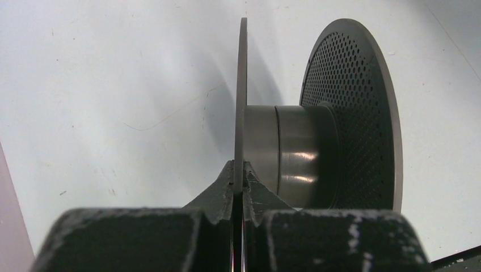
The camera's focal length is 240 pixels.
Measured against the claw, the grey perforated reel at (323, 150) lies right.
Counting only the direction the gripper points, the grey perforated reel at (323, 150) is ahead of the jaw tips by 13 millimetres.
